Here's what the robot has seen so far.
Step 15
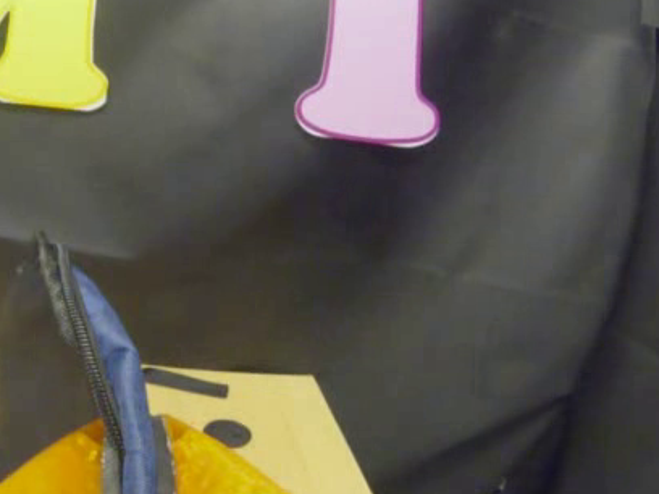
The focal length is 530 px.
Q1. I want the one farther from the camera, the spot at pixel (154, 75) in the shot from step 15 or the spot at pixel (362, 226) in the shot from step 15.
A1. The spot at pixel (362, 226) in the shot from step 15, it's more distant.

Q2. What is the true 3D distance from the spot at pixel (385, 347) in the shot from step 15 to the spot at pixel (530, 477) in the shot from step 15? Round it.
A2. Approximately 0.38m.

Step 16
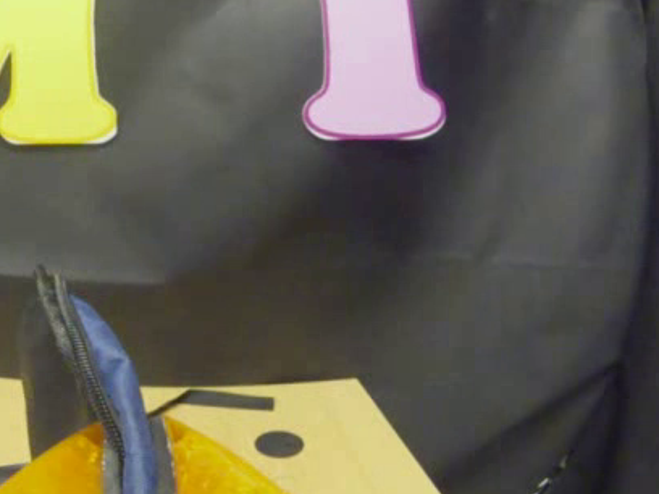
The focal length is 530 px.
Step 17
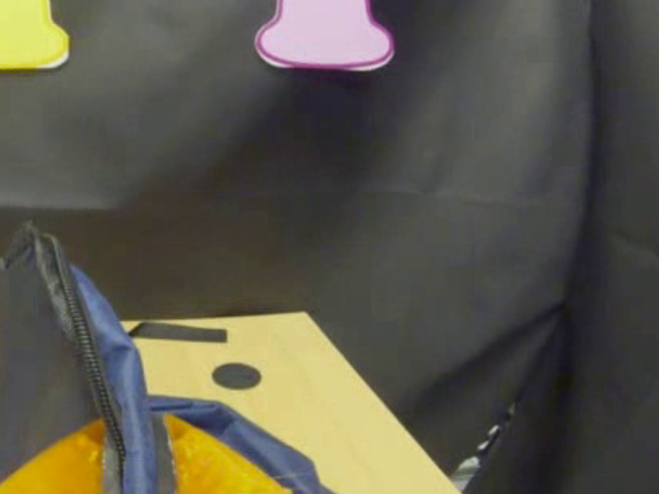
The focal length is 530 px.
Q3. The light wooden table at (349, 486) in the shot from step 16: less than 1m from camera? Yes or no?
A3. yes

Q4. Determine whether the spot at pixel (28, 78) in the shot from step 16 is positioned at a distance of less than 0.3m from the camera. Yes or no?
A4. no

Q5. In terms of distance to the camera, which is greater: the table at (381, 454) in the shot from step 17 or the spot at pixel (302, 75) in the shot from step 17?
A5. The spot at pixel (302, 75) in the shot from step 17.

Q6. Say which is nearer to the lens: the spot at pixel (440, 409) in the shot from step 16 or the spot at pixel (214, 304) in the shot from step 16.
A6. The spot at pixel (214, 304) in the shot from step 16, by the look of it.

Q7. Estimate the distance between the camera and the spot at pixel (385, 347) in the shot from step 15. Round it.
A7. Approximately 0.71m.

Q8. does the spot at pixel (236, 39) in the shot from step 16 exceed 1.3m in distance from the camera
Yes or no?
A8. no

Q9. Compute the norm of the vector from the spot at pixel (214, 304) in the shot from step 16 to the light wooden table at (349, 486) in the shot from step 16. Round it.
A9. Straight line: 0.30m.

